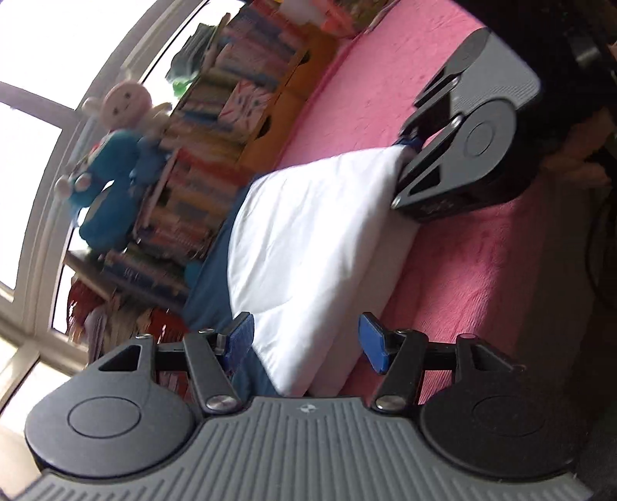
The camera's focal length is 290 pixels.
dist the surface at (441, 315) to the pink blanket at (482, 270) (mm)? ~33 mm.
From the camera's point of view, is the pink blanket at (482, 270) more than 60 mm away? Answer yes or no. Yes.
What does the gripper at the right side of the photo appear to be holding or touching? It appears to be touching the edge of a white fabric item.
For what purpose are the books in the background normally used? They are normally used for reading.
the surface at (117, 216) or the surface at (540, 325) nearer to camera The surface at (540, 325).
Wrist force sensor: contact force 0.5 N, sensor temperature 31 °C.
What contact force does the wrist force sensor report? 0.5 N
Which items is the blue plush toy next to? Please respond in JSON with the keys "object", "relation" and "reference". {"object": "blue plush toy", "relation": "next to", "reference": "books"}
